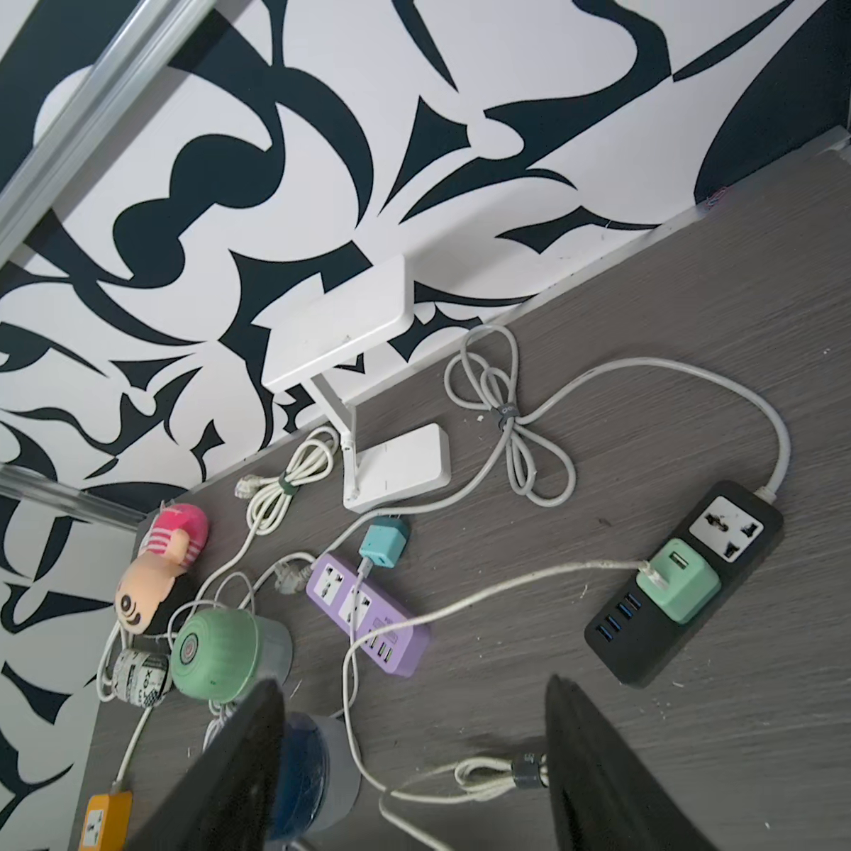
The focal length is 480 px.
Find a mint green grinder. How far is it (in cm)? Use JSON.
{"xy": [231, 648], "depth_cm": 49.5}
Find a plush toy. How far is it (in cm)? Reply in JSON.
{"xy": [156, 586], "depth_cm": 65.4}
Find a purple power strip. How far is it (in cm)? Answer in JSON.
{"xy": [397, 651], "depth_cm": 45.7}
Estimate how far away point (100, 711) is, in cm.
77.6
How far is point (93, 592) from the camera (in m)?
0.857
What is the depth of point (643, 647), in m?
0.344
